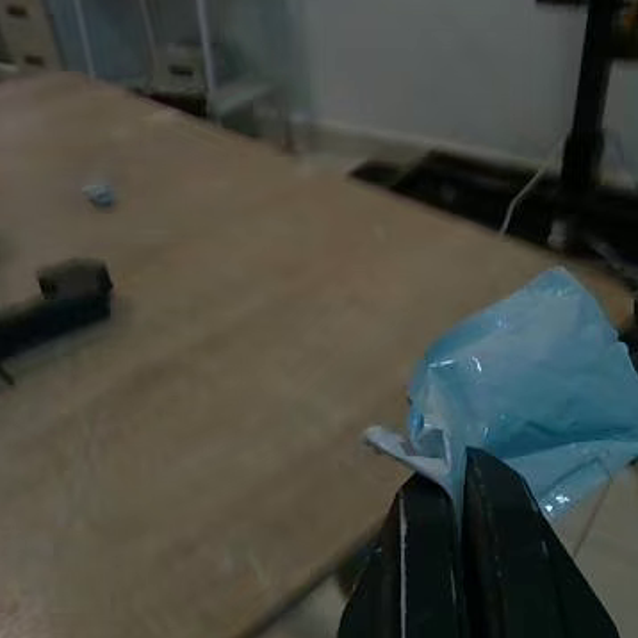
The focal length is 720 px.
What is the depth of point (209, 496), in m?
0.261
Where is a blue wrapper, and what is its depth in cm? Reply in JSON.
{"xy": [539, 394], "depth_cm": 12.2}
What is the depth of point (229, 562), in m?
0.238
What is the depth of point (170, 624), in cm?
22.1
